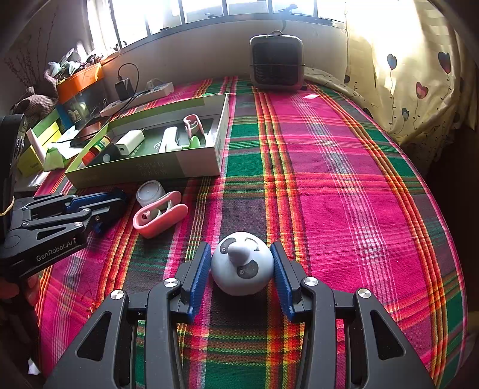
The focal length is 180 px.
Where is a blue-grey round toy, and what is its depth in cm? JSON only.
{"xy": [242, 261], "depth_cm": 10.0}
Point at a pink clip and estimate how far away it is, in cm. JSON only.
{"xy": [150, 222], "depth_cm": 13.4}
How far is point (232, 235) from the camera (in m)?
0.12
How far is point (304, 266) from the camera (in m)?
0.12
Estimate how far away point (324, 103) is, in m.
0.29
